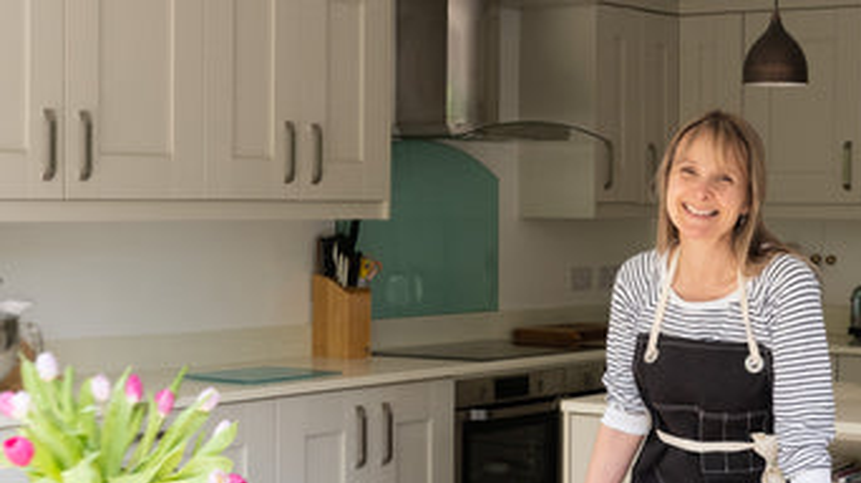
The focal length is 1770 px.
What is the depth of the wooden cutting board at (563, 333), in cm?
606.1
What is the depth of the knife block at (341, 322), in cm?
546.5
